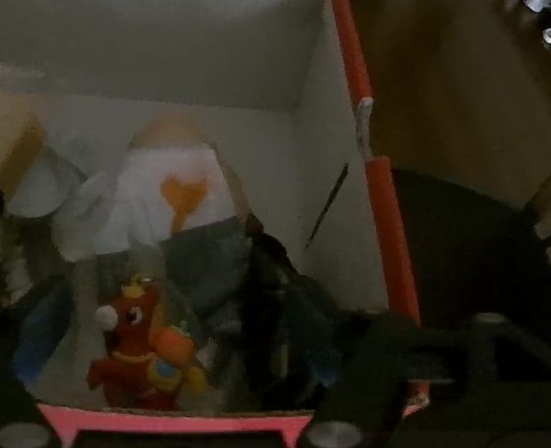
Prompt: Work out which of pixel 3,101 and pixel 421,149 is closer to the camera.
(1) pixel 421,149 (2) pixel 3,101
Response: (2)

Prompt: Work out which of pixel 427,137 and pixel 244,60 is closer to the camera.
(1) pixel 427,137 (2) pixel 244,60
Response: (2)

Prompt: Work out which of pixel 359,98 and pixel 402,441 is closer to the camera.
(1) pixel 402,441 (2) pixel 359,98
Response: (1)

Prompt: What is the depth value of pixel 363,247?
(1) 3.0 centimeters (2) 18.7 centimeters (3) 10.2 centimeters (4) 5.6 centimeters
Response: (2)

